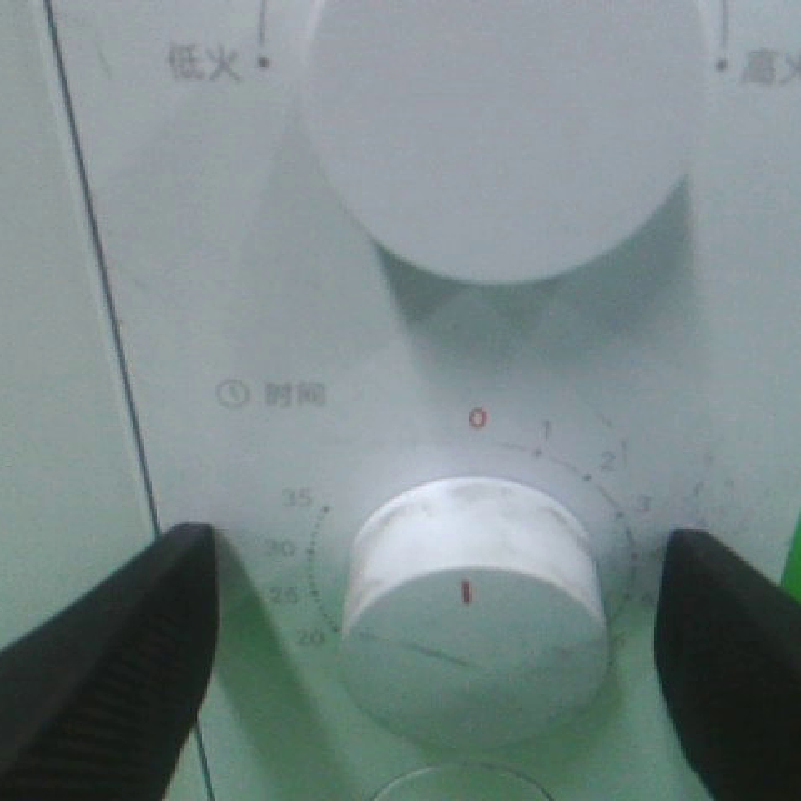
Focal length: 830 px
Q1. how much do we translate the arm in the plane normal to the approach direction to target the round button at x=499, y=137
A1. 5mm to the right and 65mm up.

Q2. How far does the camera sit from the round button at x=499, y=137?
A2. 77mm.

